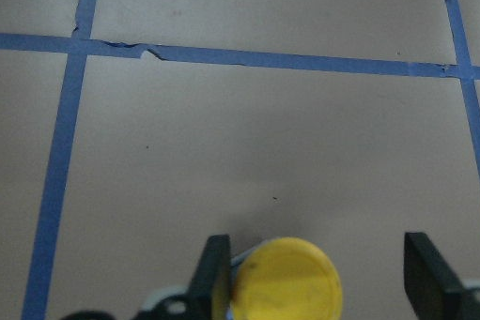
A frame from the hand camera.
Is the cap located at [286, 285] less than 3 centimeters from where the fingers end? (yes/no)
Yes.
